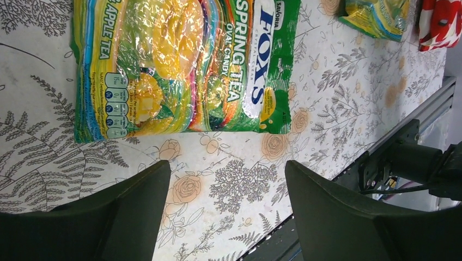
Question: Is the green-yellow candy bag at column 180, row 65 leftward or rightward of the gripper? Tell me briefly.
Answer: Easy: left.

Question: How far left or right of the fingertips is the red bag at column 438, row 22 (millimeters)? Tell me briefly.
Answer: 309 mm right, more or less.

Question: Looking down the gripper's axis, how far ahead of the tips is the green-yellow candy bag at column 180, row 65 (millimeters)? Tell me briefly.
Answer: Looks like 49 mm.

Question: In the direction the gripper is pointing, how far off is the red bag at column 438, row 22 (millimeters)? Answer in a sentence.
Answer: I'd say 268 mm.

